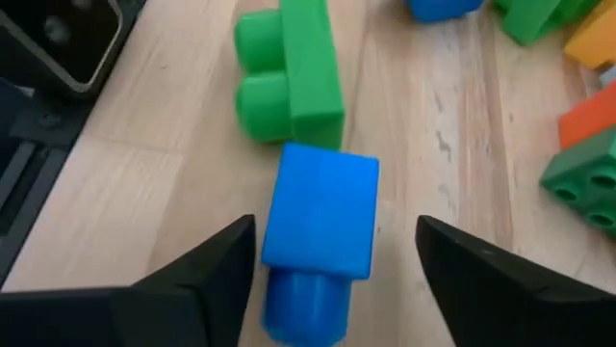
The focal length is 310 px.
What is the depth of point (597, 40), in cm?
15.5
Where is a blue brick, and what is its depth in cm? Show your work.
Pixel: (320, 231)
Endpoints: (314, 271), (332, 151)
Size in the image = √((332 - 314)² + (271 - 151)²) = 121 px
True size ≈ 3.4 cm
Depth = focal length × true size / size in the image = 310 × 3.4 / 121 = 8.7 cm
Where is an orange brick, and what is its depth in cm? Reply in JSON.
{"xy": [591, 46], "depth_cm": 15.8}
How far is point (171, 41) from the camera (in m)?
0.145
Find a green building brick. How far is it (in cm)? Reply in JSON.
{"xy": [290, 104], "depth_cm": 10.4}
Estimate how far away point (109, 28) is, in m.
0.128
